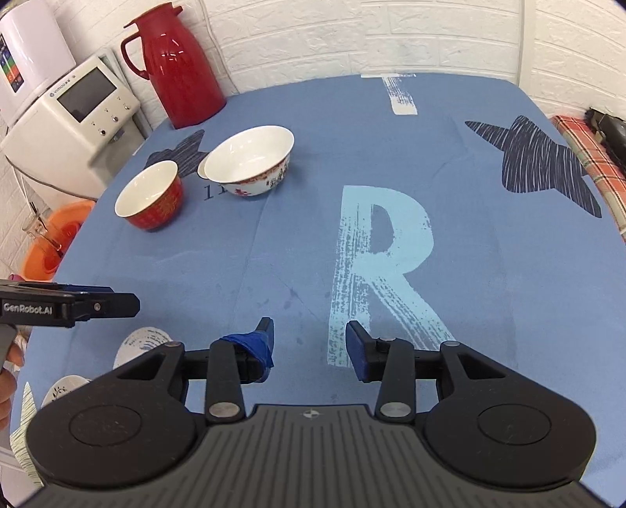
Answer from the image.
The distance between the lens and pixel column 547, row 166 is 29 cm.
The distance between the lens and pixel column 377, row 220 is 30 cm.
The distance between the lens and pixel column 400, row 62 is 51 cm.
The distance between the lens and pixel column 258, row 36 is 50 cm.
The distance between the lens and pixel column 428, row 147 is 35 cm.
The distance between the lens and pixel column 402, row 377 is 7 cm.
